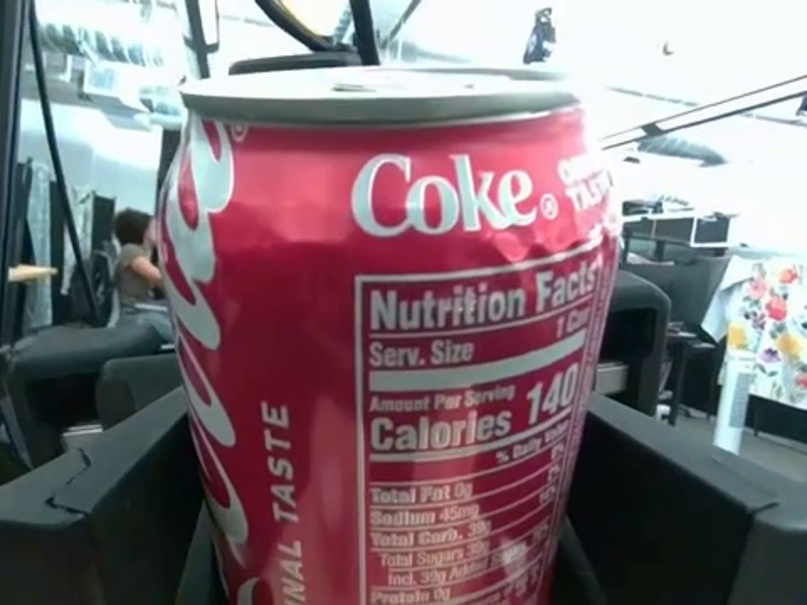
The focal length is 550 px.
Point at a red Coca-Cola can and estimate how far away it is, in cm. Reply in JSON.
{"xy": [390, 220], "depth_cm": 5.4}
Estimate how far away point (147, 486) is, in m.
0.07
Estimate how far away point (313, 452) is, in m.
0.06
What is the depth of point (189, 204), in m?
0.06
